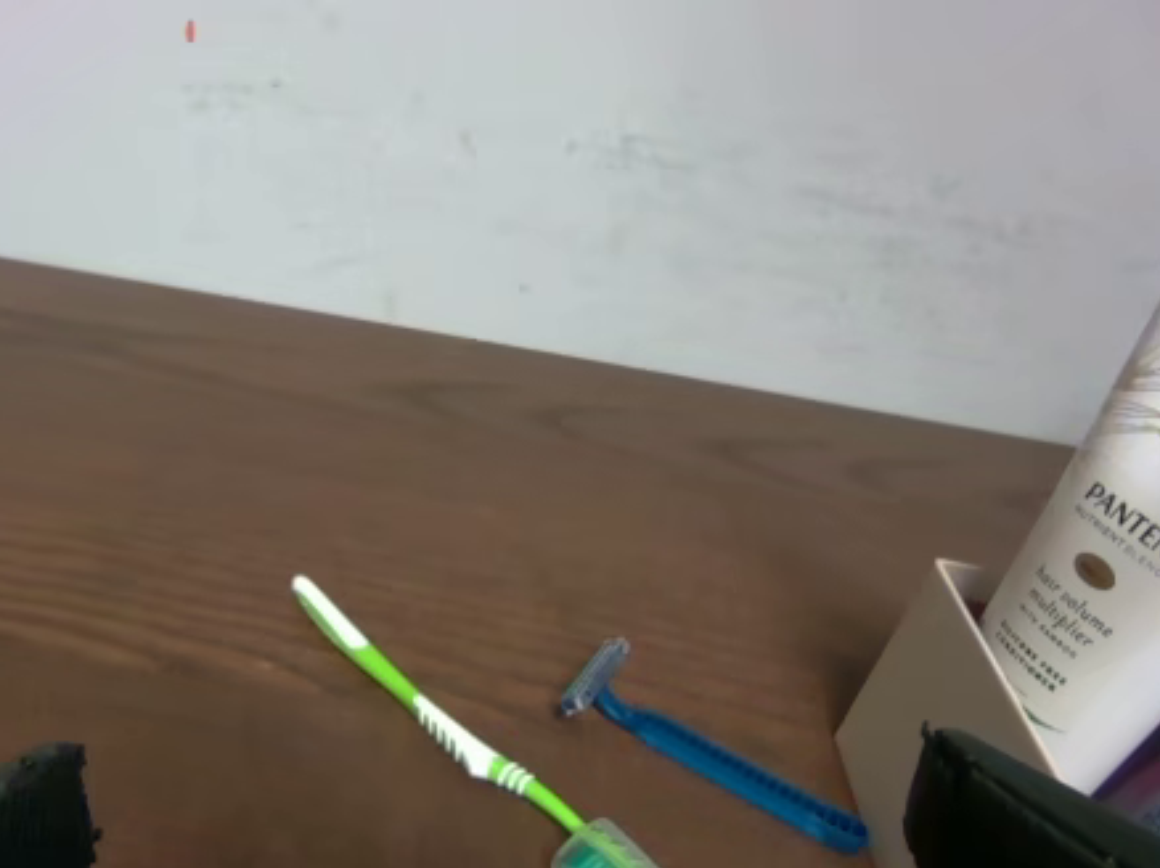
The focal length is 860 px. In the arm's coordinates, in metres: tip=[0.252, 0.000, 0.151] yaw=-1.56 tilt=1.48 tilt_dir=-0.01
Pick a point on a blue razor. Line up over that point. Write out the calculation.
Blue razor: at (716, 763)
Spot straight below the gripper: below the picture
Gap right in the picture ≈ 0.121 m
Gap up in the picture ≈ 0.152 m
Picture right, in the arm's axes = (cos(yaw), sin(yaw)) = (cos(-1.56), sin(-1.56)) = (0.011, -1.000)
Picture up, in the arm's axes = (-sin(yaw), cos(yaw)) = (1.000, 0.011)
Move = gap right · picture right + gap up · picture up = 0.121 · (0.011, -1.000) + 0.152 · (1.000, 0.011) = (0.153, -0.119) m
New position = tip + move = (0.252, 0.000) + (0.153, -0.119) = (0.405, -0.119) m
Distance to move = √(0.153² + (-0.119)²) = 0.194 m
Lined up to begin with (within 0.02 m)? 0.194 ≥ 0.02, so no
